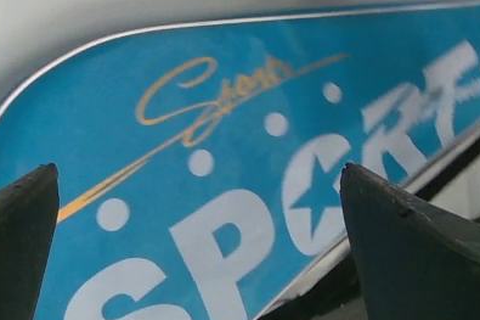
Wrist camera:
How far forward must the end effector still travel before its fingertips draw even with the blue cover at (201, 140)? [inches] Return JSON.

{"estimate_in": 4.8}

